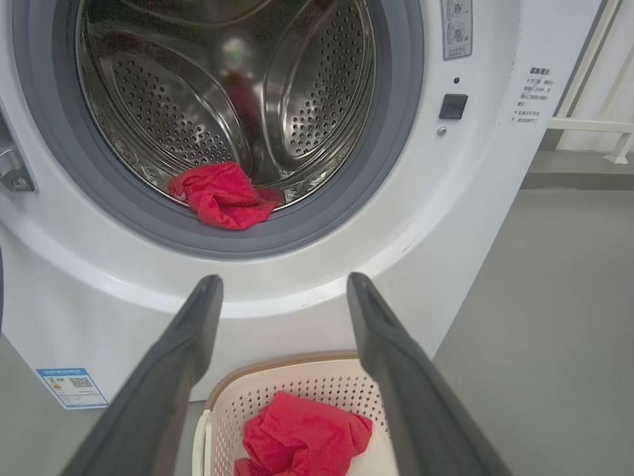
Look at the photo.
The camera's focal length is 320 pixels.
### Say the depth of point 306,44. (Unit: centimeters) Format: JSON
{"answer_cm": 56.1}

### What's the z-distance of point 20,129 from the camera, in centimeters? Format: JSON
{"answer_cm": 25.7}

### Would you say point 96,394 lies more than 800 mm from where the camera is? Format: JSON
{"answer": false}

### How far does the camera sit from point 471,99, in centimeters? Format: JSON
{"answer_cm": 32.3}

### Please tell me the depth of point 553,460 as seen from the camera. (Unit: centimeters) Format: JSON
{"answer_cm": 52.1}

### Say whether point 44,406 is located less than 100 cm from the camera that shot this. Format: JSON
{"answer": true}

